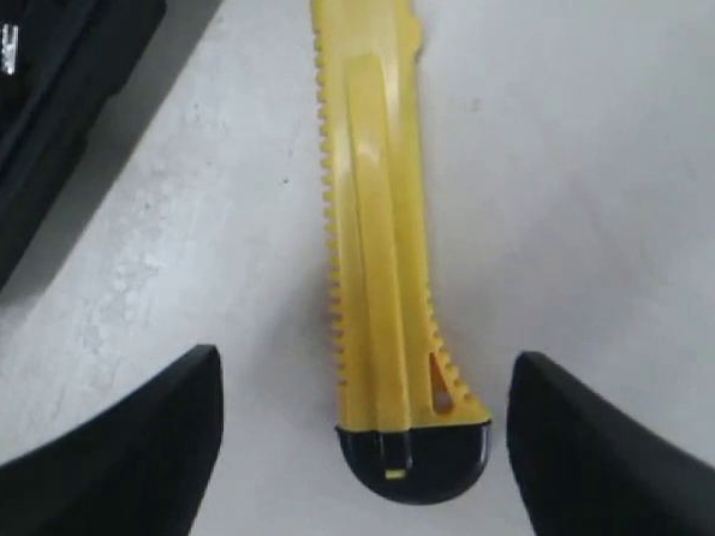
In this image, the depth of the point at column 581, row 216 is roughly 14.8 centimetres.
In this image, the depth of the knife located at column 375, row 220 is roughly 13.8 centimetres.
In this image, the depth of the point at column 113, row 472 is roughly 7.2 centimetres.
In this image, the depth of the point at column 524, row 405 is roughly 11.1 centimetres.
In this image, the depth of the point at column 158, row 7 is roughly 13.2 centimetres.
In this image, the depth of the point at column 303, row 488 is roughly 16.4 centimetres.
